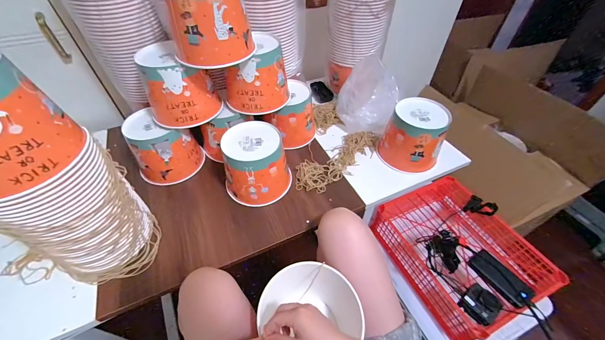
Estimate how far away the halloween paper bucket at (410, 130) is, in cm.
67.3
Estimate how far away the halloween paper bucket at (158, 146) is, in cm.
64.1
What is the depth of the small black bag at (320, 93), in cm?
89.3
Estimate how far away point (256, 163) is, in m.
0.54
